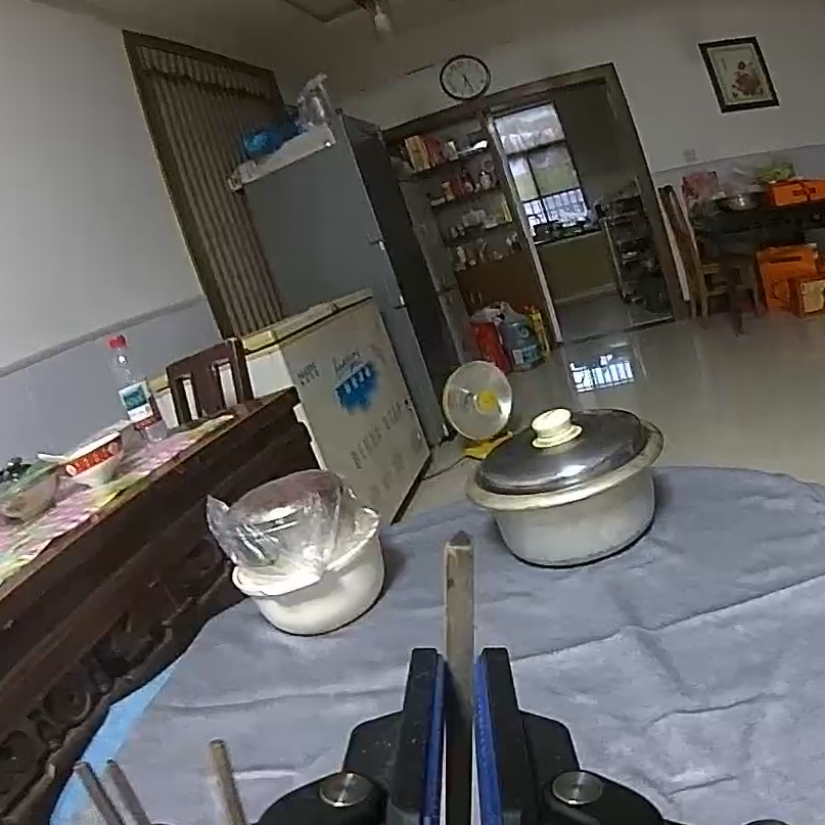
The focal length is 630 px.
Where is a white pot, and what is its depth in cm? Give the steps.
Location: (317, 608)
Endpoints: (257, 606), (384, 572)
Size in the image = √((384 - 257)² + (606 - 572)²) = 131 px
True size ≈ 15.1 cm
Depth = focal length · true size / size in the image = 630 · 15.1 / 131 = 72.6 cm
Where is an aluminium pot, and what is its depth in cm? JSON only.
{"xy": [567, 493], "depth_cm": 60.6}
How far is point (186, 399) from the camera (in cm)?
171.2
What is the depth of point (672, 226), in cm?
411.1
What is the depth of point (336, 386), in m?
2.211
